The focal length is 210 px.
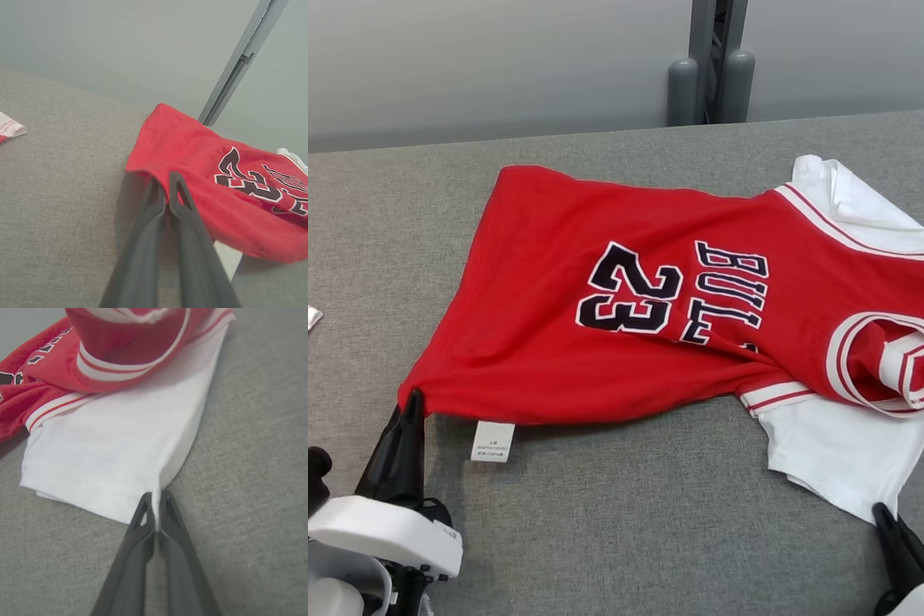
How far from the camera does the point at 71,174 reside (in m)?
0.20

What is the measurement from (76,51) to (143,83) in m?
0.19

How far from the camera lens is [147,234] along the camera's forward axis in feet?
0.23

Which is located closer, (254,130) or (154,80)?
(154,80)

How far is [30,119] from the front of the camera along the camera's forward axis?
24.6cm

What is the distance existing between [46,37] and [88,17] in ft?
0.38

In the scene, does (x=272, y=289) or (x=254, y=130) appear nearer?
(x=272, y=289)

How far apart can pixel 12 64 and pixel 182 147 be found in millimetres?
545

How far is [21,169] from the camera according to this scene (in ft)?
0.62

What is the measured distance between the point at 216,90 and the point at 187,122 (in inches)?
15.33

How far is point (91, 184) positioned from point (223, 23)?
57.0 centimetres

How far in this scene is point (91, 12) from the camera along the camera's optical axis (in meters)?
0.52

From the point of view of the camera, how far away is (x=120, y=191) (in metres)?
0.20

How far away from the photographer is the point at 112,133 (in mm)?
276

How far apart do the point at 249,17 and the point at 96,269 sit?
671 millimetres

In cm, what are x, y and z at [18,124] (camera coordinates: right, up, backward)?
(-13.3, 2.9, -21.7)

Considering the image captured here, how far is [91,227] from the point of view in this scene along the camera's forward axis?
16.9 cm

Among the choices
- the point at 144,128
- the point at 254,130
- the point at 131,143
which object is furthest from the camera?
the point at 254,130

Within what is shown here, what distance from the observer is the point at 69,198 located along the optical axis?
0.596 ft

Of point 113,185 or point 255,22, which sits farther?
point 255,22

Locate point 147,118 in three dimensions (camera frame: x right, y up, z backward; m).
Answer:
(-0.010, 0.057, -0.340)

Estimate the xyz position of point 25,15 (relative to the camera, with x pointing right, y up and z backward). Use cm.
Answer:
(-30.1, 32.4, -51.2)

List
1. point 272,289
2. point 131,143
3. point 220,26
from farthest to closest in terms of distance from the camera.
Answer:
point 220,26, point 131,143, point 272,289
